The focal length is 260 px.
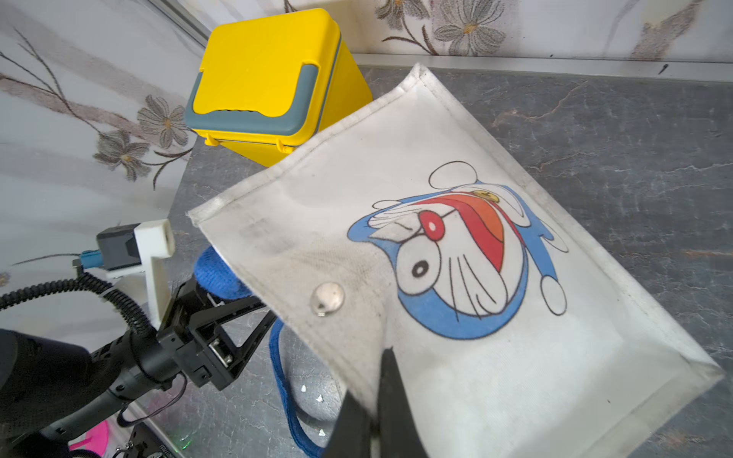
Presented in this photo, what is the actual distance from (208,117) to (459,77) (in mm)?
358

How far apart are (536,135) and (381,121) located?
0.227 metres

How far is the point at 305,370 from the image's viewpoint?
15.54 inches

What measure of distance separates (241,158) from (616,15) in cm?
60.6

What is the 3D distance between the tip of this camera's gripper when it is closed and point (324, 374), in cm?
33.4

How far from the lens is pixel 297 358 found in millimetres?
404

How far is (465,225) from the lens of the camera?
190 mm

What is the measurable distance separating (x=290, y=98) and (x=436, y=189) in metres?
0.198

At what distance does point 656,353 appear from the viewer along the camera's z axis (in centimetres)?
21.1

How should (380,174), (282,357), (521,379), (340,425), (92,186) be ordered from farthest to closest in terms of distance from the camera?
(92,186) → (282,357) → (380,174) → (521,379) → (340,425)

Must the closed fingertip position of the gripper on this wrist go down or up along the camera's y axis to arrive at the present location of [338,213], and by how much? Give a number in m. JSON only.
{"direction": "up", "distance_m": 0.057}

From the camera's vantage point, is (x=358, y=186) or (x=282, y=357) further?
(x=282, y=357)

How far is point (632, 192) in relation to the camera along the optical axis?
0.946ft

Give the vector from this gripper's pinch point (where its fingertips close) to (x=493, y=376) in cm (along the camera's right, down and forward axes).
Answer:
(7.2, 3.5, 5.8)

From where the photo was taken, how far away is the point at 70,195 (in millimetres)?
518

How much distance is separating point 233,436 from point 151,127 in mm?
621

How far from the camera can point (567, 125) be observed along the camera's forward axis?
0.323 metres

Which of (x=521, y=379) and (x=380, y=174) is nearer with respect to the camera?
(x=521, y=379)

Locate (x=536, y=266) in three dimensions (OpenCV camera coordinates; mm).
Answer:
(128, 31, 199)

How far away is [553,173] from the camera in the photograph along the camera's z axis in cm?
32.0

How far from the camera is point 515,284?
182 millimetres

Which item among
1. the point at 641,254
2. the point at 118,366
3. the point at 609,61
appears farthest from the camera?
the point at 609,61

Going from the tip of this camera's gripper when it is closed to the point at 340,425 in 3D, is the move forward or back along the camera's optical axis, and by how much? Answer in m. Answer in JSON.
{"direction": "back", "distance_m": 0.029}

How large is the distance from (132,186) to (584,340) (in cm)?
83.0

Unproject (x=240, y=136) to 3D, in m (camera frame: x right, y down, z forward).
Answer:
(-0.169, -0.104, 0.332)

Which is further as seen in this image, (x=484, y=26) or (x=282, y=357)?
(x=282, y=357)

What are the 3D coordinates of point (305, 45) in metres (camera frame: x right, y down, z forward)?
(-0.076, -0.191, 0.297)
